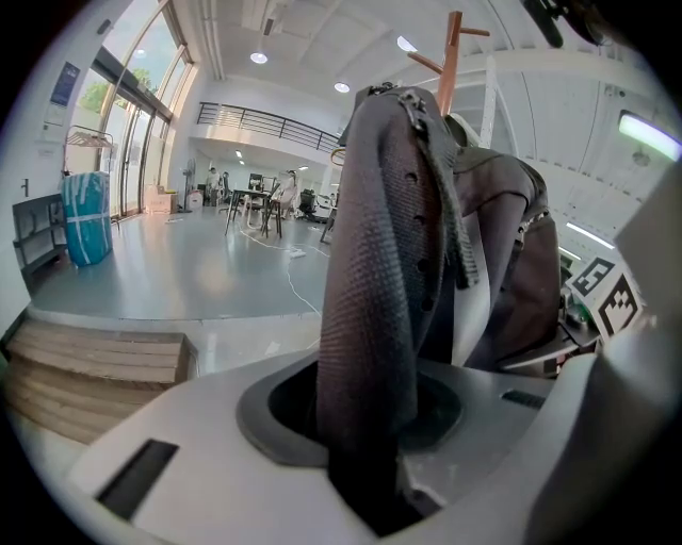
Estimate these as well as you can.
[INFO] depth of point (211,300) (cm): 98.1
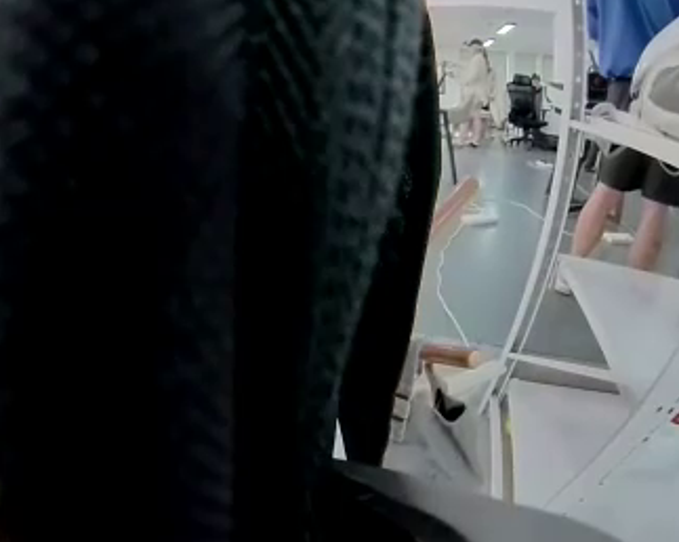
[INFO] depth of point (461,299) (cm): 135.4
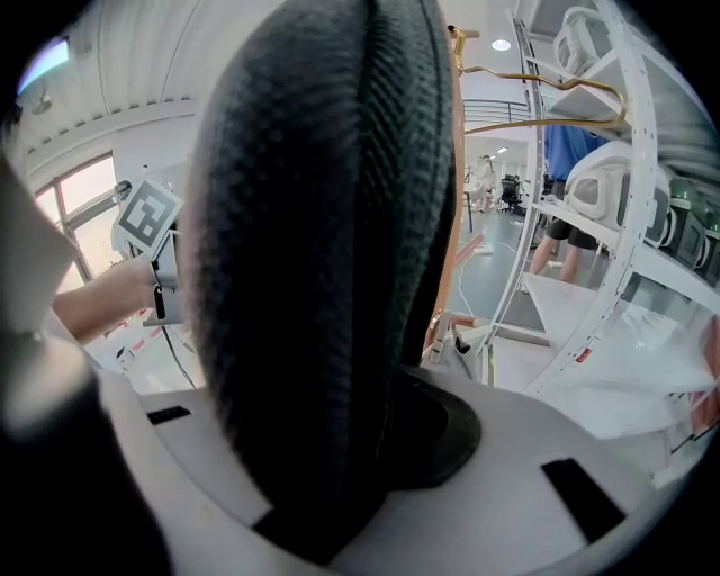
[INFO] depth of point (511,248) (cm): 178.6
